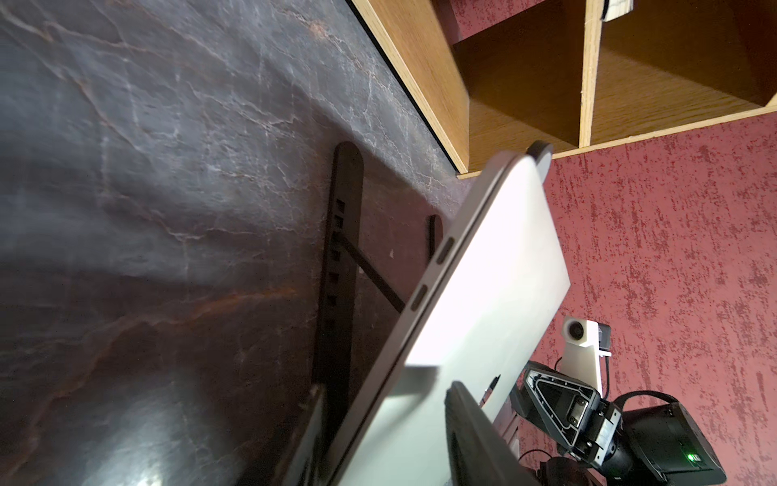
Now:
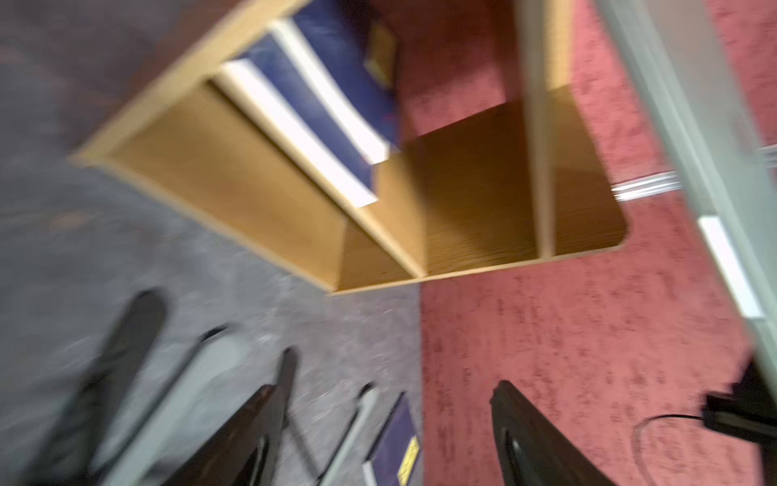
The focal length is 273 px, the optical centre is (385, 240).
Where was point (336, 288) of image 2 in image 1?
[467, 170]
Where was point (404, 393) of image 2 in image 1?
hidden
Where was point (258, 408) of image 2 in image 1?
on the gripper
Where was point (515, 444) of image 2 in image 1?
on the gripper
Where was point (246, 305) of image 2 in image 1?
[418, 168]
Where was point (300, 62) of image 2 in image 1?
out of view
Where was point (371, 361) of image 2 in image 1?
hidden
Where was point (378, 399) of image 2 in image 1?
hidden
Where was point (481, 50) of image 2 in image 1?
out of view
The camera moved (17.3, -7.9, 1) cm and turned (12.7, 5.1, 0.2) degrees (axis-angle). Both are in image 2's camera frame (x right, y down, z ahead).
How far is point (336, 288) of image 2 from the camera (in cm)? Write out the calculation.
Same point in image 1: (467, 170)
Lens distortion: small
With the camera's turn undone = (467, 170) rotated by (-12.7, -5.1, -0.2) degrees = (439, 233)
Disparity in x = 439 - 336 = 103 px
Pixels from centre = 439 - 385 = 54 px
Depth = (focal length × move right - pixels from centre × move ahead) / disparity = (273 × 17.3 - 54 × 1) / 103 = (4722.9 - 54) / 103 = 4668.9 / 103 = 45.3 cm
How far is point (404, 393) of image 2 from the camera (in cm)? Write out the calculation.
Same point in image 1: hidden, so can't triangulate
Depth ≈ 62.3 cm
